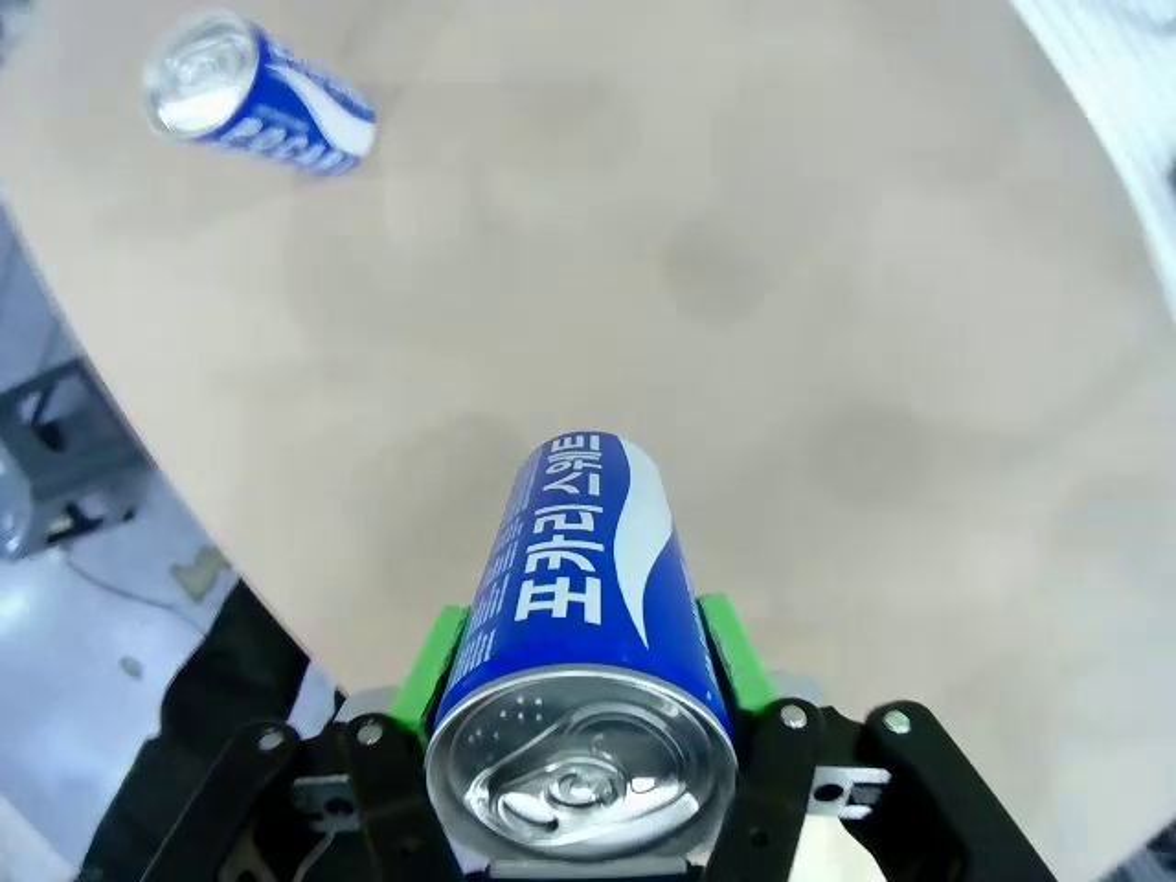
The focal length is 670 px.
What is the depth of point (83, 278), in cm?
33.9
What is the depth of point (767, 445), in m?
0.34
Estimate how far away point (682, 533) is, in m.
0.36
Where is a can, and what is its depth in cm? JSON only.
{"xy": [581, 739], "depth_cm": 10.0}
